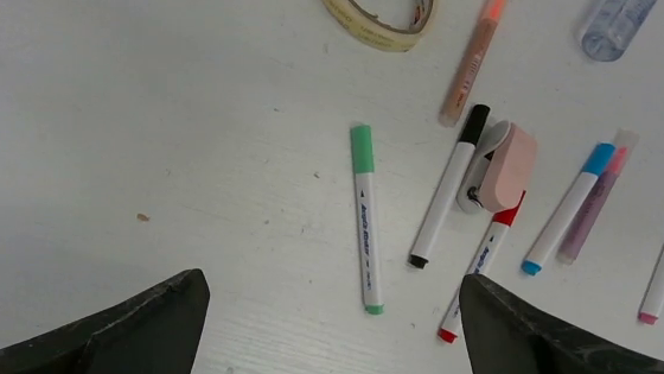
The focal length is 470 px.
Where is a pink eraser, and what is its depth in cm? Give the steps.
Location: (511, 169)
Edges: (492, 212), (526, 133)
Apparent size = √((526 - 492)² + (212 - 133)²) = 86 px
True size ≈ 5.9 cm
Distance = focal length × true size / apparent size = 470 × 5.9 / 86 = 32.2 cm
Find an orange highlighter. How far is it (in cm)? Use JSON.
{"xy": [495, 6], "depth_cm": 32.7}
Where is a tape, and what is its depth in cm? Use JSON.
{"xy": [387, 38], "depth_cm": 29.8}
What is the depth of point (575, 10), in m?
0.357
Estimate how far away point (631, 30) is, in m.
0.342
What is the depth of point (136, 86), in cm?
26.5
